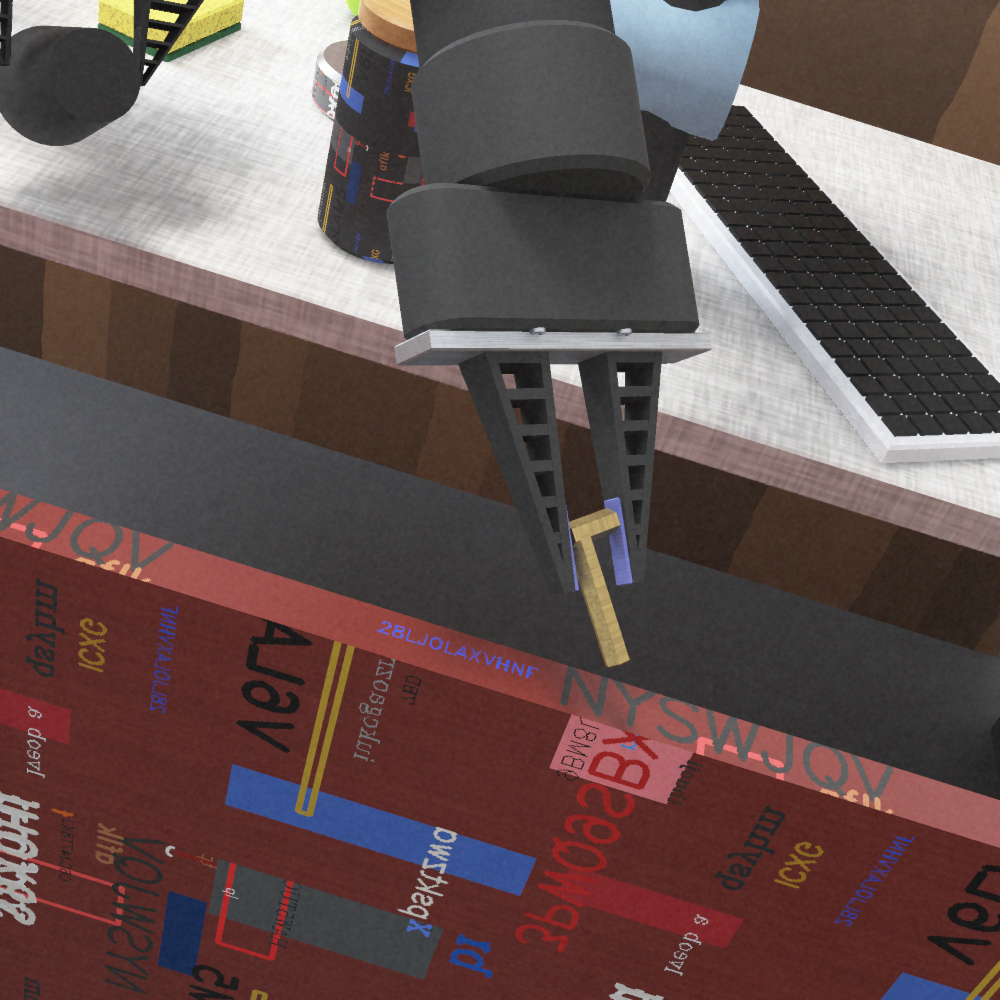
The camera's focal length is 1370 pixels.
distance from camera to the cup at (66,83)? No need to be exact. around 68 cm
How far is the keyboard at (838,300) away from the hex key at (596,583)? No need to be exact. around 55 cm
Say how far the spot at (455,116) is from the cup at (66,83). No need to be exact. around 36 cm
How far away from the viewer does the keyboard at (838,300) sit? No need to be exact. around 91 cm
